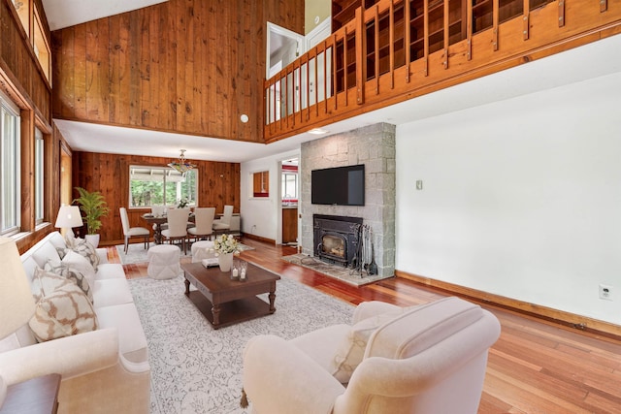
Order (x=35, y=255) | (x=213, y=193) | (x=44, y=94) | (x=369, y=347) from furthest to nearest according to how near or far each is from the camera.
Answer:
1. (x=213, y=193)
2. (x=44, y=94)
3. (x=35, y=255)
4. (x=369, y=347)

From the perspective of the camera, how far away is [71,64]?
4.02m

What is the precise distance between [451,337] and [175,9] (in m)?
5.87

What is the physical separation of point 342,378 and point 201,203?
8041 millimetres

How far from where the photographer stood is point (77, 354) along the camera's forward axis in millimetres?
1316

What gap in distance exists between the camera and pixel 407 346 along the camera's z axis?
844 mm

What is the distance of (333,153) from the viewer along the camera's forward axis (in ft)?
16.8

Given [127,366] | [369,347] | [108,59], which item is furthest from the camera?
[108,59]

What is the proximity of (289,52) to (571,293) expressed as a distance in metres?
6.77

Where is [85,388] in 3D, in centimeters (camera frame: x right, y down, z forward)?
(-102, 83, 136)

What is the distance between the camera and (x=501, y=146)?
329 cm

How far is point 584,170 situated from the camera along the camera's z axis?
2752 mm

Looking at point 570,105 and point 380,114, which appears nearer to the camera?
point 570,105

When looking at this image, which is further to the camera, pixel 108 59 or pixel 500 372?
pixel 108 59

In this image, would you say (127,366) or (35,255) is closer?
(127,366)

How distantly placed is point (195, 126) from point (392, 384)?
4.99m

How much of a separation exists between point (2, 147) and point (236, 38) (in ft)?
13.4

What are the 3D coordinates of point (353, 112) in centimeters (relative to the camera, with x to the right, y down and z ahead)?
(56, -123, 389)

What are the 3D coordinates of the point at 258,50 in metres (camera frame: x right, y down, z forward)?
(-0.97, -2.93, 5.59)

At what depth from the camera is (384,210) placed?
4.33m

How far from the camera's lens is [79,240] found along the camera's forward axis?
11.2 feet

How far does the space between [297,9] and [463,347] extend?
725cm

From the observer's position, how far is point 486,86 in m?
2.91
